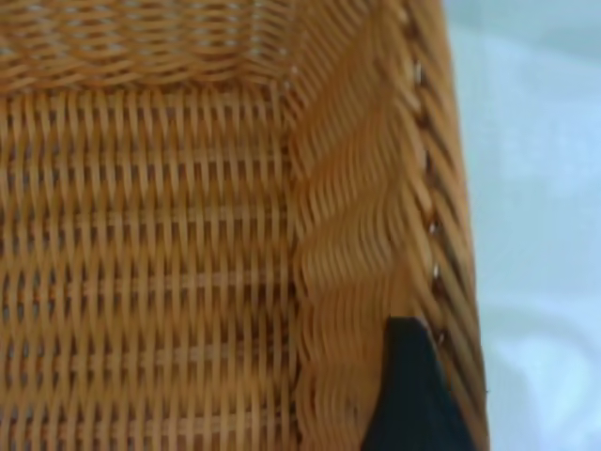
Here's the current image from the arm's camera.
distance camera point (157,312)
Use cm. A rough figure will do. Say it as you would aloud.
Answer: Twenty-four centimetres.
distance camera point (547,53)
Use cm. A rough figure will do. Say it as you would aloud.
Answer: Thirty-one centimetres.
distance camera point (565,32)
Use cm. A rough figure will do. Say it as you would aloud.
Answer: Thirty-one centimetres.
distance camera point (217,242)
Use cm. A rough figure will do. Say it as you would aloud.
Answer: Twenty-five centimetres.
distance camera point (149,252)
Use cm. A rough figure will do. Say it as you would aloud.
Answer: Twenty-five centimetres.
